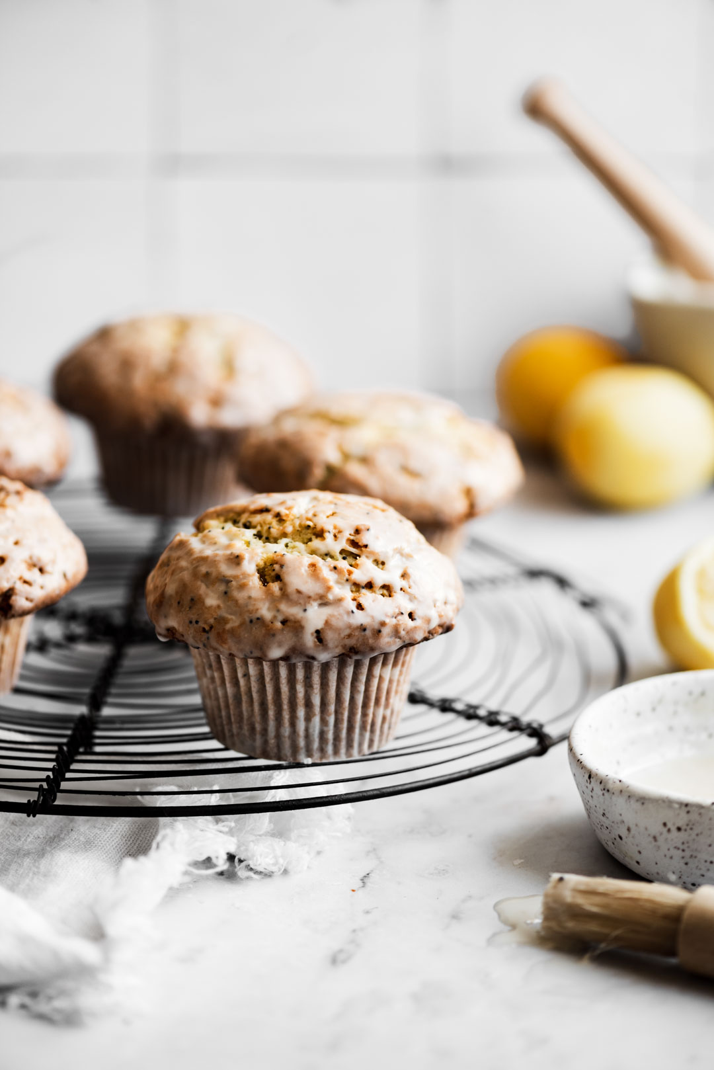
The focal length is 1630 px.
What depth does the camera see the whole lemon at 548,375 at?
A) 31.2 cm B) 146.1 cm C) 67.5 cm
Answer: C)
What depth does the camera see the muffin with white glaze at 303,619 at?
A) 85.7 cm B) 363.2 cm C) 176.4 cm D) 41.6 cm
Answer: D)
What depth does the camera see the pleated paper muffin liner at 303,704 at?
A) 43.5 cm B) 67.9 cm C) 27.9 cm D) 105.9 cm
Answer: A)
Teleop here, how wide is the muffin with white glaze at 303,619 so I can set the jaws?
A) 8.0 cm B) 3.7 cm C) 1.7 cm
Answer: A)
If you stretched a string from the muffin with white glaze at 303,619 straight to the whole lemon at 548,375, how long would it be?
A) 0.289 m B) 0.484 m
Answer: A)
